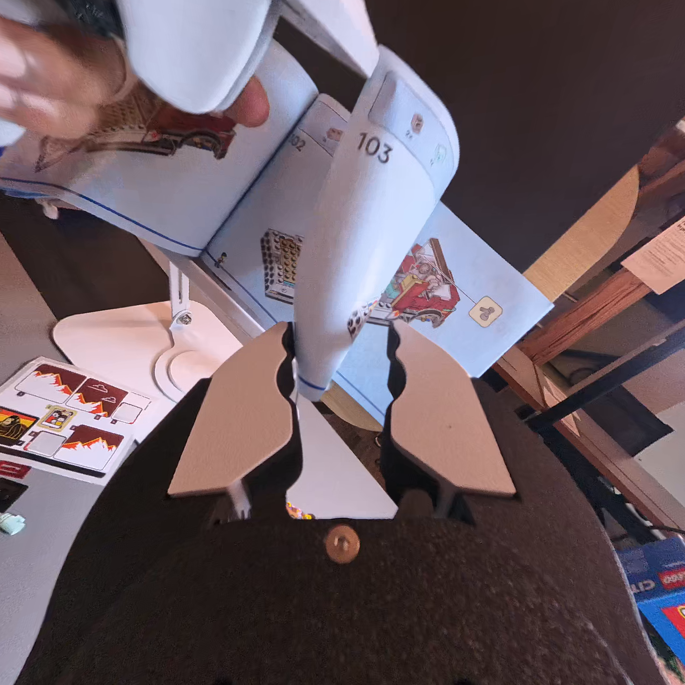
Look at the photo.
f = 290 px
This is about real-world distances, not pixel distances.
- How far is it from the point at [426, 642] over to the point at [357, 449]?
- ~1.46 m.
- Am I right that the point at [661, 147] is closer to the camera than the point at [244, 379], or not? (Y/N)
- N.
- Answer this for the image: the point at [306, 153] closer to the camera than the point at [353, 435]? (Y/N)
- Y.
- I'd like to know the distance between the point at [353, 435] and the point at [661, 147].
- ~5.85 m.
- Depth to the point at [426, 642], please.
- ~0.04 m.
